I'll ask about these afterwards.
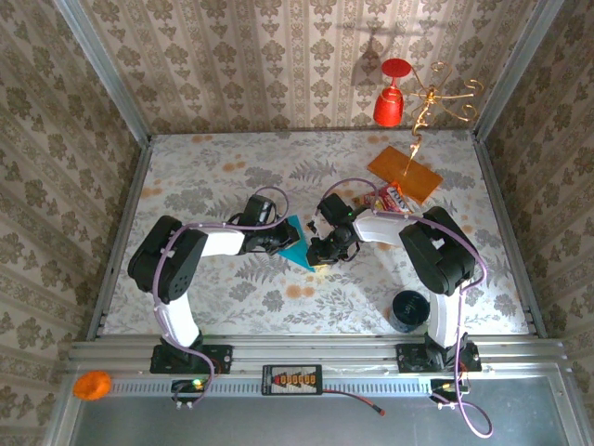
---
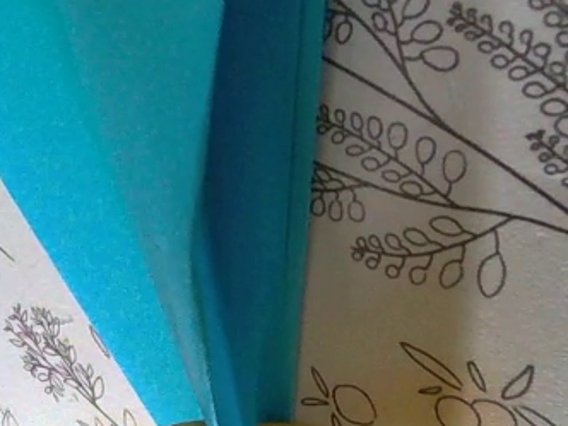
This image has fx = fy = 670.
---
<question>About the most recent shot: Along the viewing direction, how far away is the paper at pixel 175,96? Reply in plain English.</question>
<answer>Looks like 7.5 cm.</answer>
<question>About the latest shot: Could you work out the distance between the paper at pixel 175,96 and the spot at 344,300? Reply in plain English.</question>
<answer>About 3.1 cm apart.</answer>
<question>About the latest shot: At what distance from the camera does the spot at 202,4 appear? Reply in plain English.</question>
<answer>Estimated at 6.9 cm.</answer>
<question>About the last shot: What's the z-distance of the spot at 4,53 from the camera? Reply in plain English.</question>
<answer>Roughly 9.1 cm from the viewpoint.</answer>
